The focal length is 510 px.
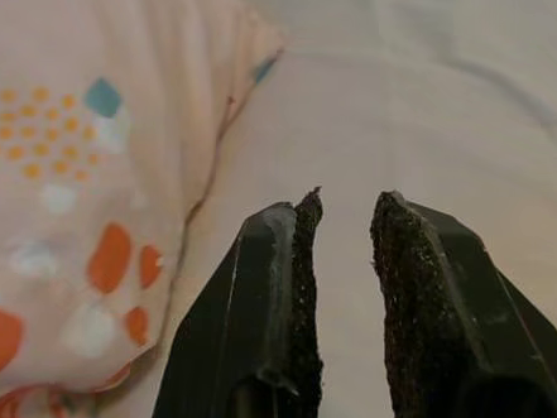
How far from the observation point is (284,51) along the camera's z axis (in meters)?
0.486

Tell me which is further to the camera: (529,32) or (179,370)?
(529,32)

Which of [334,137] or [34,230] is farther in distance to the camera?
[334,137]

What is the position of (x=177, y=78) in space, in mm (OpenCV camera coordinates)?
(-70, -91, 350)

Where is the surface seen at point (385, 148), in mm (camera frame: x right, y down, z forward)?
(75, -42, 348)

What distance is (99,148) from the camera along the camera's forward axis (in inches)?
10.88

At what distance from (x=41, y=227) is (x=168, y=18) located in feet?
0.636

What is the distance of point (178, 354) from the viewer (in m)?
0.068

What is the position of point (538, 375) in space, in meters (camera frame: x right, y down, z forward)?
(0.031, 0.020, 0.061)

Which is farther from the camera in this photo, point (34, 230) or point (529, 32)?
point (529, 32)

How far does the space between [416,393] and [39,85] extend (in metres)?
0.259

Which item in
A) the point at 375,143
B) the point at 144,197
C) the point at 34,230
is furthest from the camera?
the point at 375,143

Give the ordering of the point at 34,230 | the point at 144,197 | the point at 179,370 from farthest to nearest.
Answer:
the point at 144,197
the point at 34,230
the point at 179,370

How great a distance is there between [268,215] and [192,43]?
1.058 ft

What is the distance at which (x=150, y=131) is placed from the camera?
0.310m

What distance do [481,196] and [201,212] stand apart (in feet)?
0.631

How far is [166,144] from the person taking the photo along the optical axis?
321 millimetres

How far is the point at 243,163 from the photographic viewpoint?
393 millimetres

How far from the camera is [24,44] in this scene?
271mm

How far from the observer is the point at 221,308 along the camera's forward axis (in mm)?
71

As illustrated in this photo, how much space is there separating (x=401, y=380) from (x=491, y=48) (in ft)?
1.197

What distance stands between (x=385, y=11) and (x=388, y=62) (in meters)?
0.088

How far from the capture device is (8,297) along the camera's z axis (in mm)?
218
